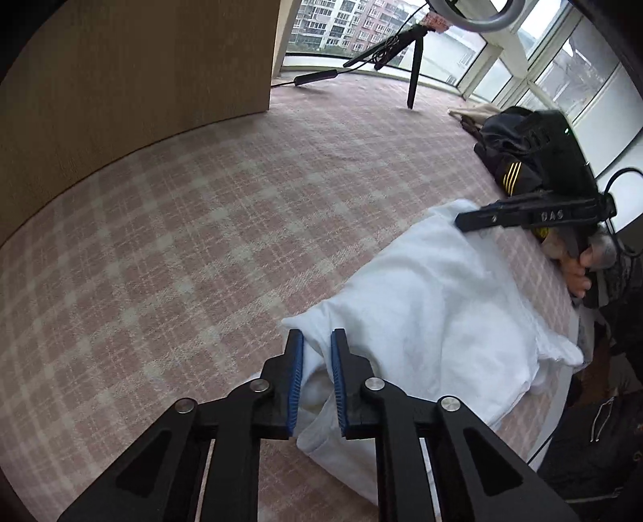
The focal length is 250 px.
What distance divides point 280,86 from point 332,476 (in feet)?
1.534

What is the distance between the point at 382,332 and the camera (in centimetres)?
12.6

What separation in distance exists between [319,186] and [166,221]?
5.61 inches

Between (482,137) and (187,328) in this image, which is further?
(482,137)

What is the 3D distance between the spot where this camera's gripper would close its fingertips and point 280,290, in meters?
0.058

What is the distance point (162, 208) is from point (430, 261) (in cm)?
21.8

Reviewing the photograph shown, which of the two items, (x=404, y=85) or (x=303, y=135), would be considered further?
(x=404, y=85)

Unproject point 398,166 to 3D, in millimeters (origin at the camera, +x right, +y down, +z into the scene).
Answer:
(102, -134, 283)

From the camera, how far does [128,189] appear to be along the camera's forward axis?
6.65 inches

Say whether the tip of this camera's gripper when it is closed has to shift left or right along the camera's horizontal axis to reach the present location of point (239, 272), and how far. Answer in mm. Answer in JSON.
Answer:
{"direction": "left", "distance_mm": 57}

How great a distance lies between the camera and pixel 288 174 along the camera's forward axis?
224mm

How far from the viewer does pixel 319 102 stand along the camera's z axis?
0.990 ft

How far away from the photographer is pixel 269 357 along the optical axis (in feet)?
0.512

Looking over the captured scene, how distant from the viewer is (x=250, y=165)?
21.6cm

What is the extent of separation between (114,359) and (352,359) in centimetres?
15.9

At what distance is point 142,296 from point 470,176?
478 millimetres

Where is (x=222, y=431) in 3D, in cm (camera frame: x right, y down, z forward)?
(-2.7, 4.5, 5.5)

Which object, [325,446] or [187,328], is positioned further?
[187,328]

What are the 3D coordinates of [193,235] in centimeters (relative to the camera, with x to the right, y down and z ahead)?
(-9.7, -2.8, 17.3)

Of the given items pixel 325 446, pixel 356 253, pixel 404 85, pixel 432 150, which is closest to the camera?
pixel 325 446

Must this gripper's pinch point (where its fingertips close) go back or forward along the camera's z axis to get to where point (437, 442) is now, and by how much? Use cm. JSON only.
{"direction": "back", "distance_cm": 7.3}

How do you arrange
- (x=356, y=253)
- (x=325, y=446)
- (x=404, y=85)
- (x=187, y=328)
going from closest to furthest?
(x=325, y=446) < (x=187, y=328) < (x=356, y=253) < (x=404, y=85)

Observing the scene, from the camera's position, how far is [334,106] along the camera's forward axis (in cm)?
30.7

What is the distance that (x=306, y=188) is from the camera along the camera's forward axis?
0.223 meters

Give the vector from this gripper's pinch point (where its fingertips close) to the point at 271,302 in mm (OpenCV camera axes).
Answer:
(-33, -13, 41)

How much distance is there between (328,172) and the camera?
0.241 m

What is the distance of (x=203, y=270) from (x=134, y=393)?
0.341 feet
